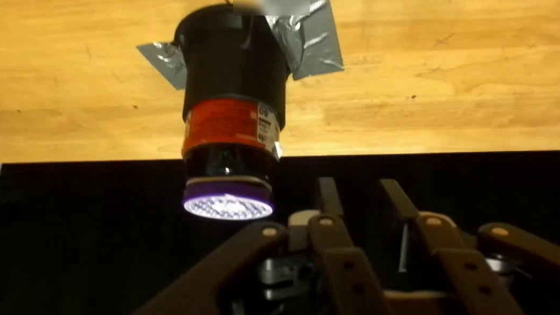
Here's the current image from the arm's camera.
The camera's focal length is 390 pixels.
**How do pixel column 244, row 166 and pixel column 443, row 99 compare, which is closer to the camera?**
Pixel column 244, row 166

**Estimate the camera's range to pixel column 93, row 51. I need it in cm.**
Approx. 32.9 centimeters

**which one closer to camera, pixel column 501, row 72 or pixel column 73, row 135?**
Pixel column 501, row 72

